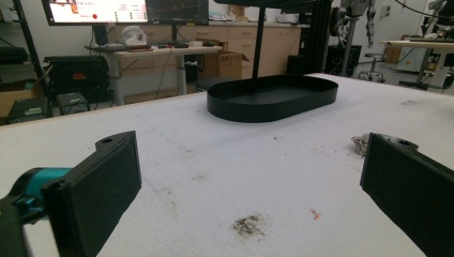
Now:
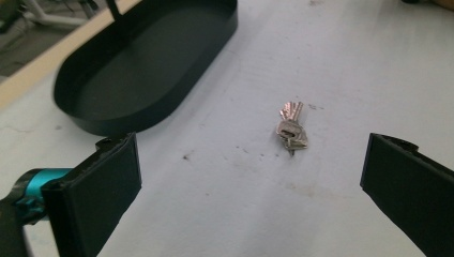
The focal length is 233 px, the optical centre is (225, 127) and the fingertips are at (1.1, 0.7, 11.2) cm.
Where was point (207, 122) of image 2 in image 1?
[296, 129]
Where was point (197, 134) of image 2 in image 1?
[287, 132]
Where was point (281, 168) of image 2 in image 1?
[350, 160]
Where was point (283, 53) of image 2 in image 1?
[369, 117]
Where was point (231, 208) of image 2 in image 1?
[302, 164]
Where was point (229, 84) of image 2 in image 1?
[319, 120]
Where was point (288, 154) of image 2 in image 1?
[358, 155]
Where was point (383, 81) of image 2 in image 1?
out of view
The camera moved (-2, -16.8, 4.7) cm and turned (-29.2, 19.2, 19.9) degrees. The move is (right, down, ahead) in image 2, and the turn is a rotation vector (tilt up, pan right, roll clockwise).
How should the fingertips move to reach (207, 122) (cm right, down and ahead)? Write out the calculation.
In image 1: (296, 129)
Lens distortion: small
With the camera's turn undone = (296, 129) rotated by (29.2, -19.2, -19.9) degrees = (194, -11)
Parallax in y = -11 − 122 = -133 px
Pixels from centre = -11 − 127 = -138 px
Depth = (focal length × move down − pixels from centre × move ahead) / parallax = (233 × (-16.8) − (-138) × 4.7) / (-133) = (-3914.4 − (-648.6)) / (-133) = -3265.8 / (-133) = 24.6 cm
Right of the camera = (x − centre x) × depth / focal length = (207 − 225) × 24.6 / 233 = -1.9 cm
Down from the camera = (y − centre y) × depth / focal length = (122 − 127) × 24.6 / 233 = -0.5 cm
From the fingertips = (right, down, depth) − fingertips = (-1.9, -0.5, 24.6) − (1.1, 0.7, 11.2) = (-3.0, -1.2, 13.4) cm
Would the fingertips close on that exact spot? no
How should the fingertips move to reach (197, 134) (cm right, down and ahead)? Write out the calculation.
In image 1: (287, 132)
Lens distortion: small
With the camera's turn undone = (287, 132) rotated by (29.2, -19.2, -19.9) degrees = (185, -4)
Parallax in y = -4 − 134 = -138 px
Pixels from centre = -4 − 127 = -131 px
Depth = (focal length × move down − pixels from centre × move ahead) / parallax = (233 × (-16.8) − (-131) × 4.7) / (-138) = (-3914.4 − (-615.7)) / (-138) = -3298.7 / (-138) = 23.9 cm
Right of the camera = (x − centre x) × depth / focal length = (197 − 225) × 23.9 / 233 = -2.9 cm
Down from the camera = (y − centre y) × depth / focal length = (134 − 127) × 23.9 / 233 = 0.7 cm
From the fingertips = (right, down, depth) − fingertips = (-2.9, 0.7, 23.9) − (1.1, 0.7, 11.2) = (-4.0, 0.0, 12.7) cm
Would the fingertips close on that exact spot? no
